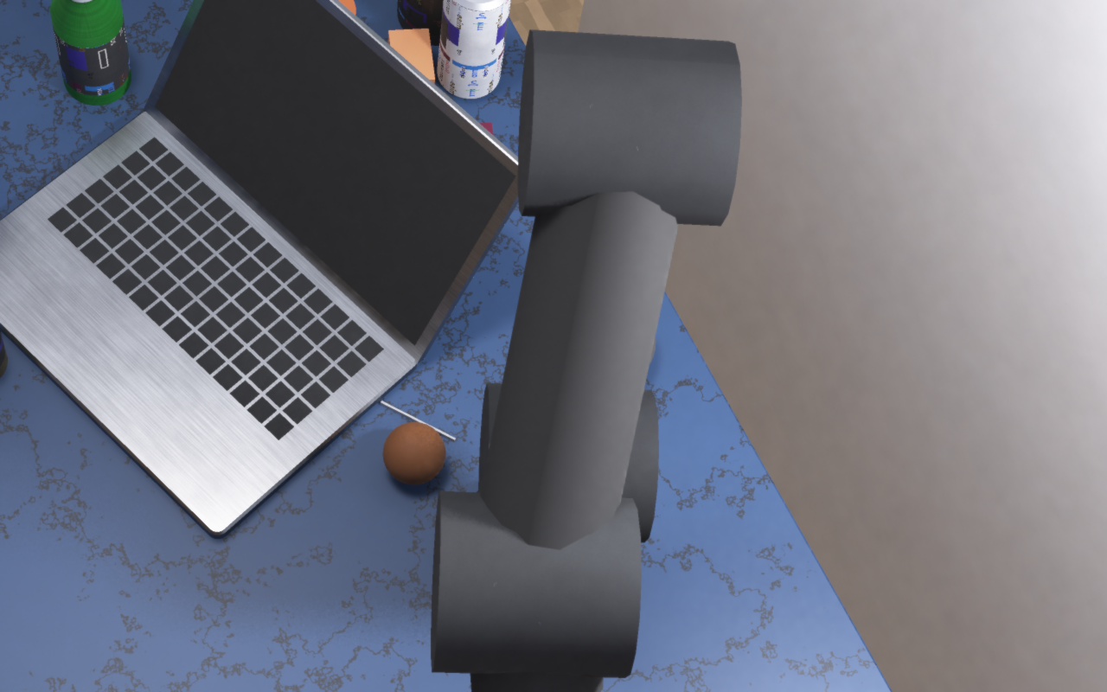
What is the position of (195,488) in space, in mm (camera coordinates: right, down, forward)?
(-266, 106, 1551)

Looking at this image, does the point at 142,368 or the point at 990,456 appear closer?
the point at 142,368

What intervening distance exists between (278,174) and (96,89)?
17.5 centimetres

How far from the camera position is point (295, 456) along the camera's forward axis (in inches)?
61.83

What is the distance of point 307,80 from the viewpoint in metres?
1.594

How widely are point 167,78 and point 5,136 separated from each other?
141 mm

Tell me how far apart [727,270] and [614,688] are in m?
0.859

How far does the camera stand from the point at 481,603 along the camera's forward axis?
1.128 meters

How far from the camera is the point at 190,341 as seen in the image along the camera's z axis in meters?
1.603

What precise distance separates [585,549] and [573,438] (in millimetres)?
63

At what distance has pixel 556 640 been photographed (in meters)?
1.138

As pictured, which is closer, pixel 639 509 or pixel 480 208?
pixel 639 509

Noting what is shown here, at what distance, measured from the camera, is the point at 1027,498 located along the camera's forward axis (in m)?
1.855

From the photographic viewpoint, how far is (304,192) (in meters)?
1.626

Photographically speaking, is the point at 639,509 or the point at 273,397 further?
the point at 273,397

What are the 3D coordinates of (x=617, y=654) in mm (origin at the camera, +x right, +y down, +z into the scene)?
(35, 169, 1146)

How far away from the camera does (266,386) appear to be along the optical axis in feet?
5.225
